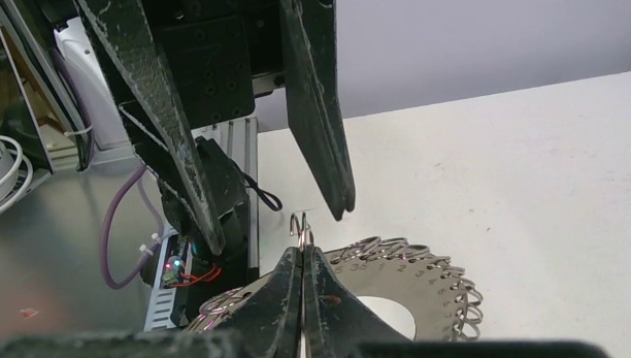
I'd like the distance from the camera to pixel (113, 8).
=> 15.0 centimeters
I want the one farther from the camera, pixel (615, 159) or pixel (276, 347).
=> pixel (615, 159)
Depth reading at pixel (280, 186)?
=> 64.2 centimeters
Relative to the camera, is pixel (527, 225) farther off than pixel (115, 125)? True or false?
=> false
